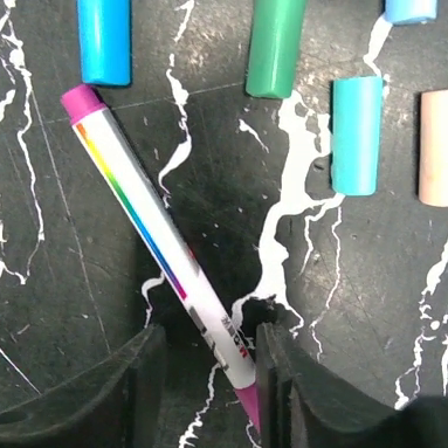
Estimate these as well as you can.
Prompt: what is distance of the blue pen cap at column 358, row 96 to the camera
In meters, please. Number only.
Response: 0.117

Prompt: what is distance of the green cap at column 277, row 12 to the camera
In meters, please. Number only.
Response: 0.109

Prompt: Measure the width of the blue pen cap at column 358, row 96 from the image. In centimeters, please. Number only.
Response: 1.2

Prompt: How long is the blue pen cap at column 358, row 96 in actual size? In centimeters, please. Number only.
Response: 3.0

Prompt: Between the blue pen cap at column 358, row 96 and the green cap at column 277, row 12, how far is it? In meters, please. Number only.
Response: 0.028

